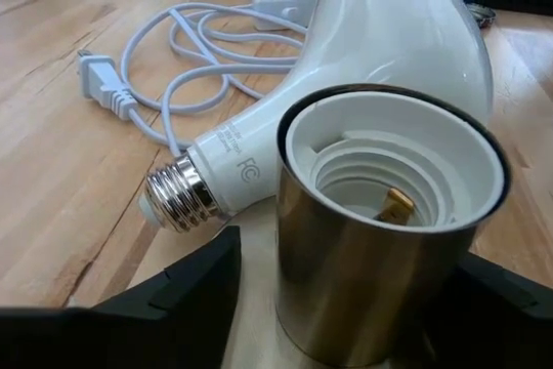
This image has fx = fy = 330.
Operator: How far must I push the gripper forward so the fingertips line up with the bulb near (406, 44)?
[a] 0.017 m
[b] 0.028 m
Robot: b
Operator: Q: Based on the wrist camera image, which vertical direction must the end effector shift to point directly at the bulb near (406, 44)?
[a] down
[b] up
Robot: b
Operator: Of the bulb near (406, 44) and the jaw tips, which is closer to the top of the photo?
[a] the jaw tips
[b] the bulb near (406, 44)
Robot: b
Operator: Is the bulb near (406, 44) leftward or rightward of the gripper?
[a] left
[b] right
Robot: b
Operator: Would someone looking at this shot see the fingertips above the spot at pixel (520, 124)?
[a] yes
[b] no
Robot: b
